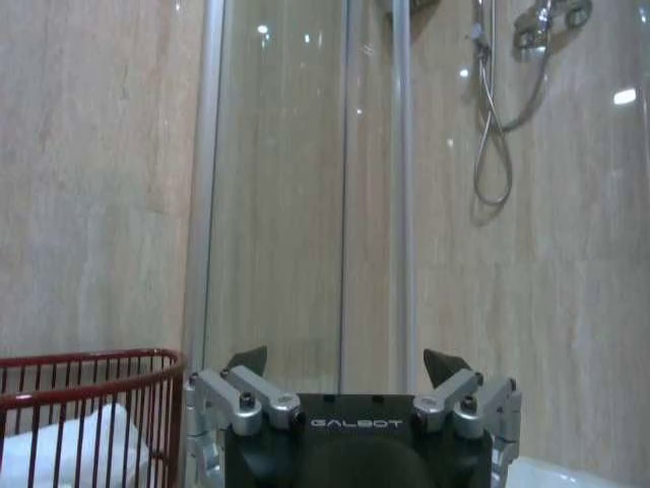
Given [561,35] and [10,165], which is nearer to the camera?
[10,165]

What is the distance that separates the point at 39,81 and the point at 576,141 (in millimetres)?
1352

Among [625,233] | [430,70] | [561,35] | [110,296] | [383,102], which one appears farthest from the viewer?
[430,70]

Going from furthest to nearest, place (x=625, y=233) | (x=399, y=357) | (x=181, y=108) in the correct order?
(x=625, y=233) → (x=181, y=108) → (x=399, y=357)

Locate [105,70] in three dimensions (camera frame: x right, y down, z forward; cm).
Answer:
(-42.6, -24.9, 61.9)

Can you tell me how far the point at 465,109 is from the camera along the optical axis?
1263 mm

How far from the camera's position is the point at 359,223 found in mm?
521

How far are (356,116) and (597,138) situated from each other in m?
0.908

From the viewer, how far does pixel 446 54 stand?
1334mm

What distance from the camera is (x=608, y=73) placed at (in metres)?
1.018

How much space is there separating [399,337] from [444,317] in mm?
797

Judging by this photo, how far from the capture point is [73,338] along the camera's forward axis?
0.560 meters

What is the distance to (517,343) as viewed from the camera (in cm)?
106.9

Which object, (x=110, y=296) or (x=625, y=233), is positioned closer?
(x=110, y=296)

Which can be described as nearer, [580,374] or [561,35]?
[580,374]

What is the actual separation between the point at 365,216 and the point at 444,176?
0.867 m

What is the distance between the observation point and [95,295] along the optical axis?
0.588 m

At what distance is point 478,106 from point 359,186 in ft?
3.042

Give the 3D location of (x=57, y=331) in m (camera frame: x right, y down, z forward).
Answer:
(-0.454, 0.105, 0.544)

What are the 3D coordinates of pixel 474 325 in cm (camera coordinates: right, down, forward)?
(49.6, 20.4, 114.9)

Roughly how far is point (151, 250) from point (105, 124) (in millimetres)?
193

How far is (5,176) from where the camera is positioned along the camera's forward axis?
1.664 feet

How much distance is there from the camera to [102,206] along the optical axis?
0.602 meters
